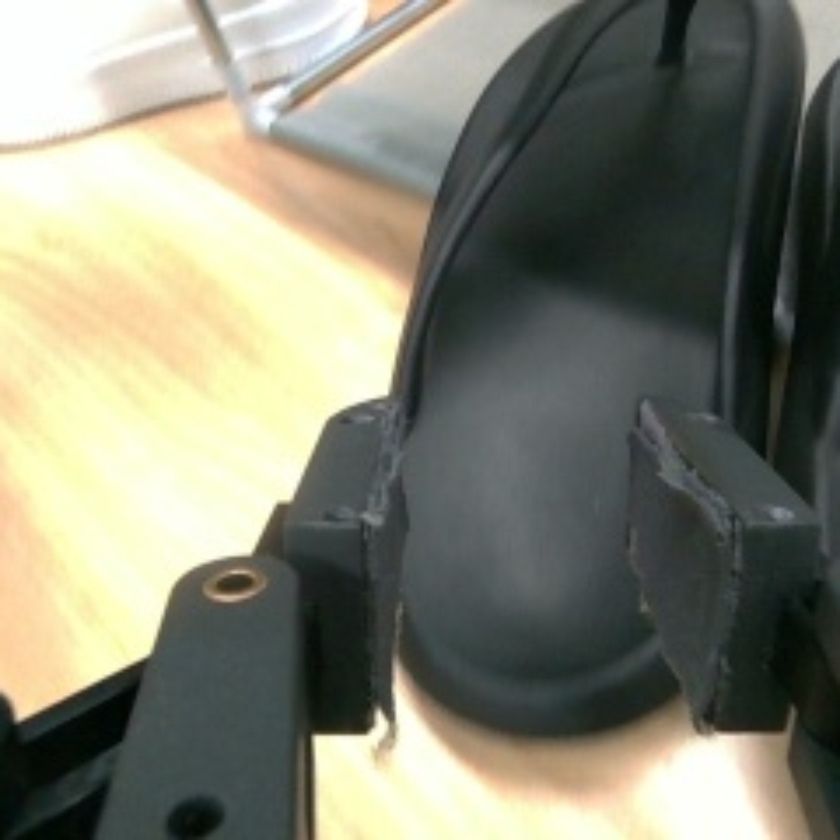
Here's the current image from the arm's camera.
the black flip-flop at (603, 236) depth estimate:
220 mm
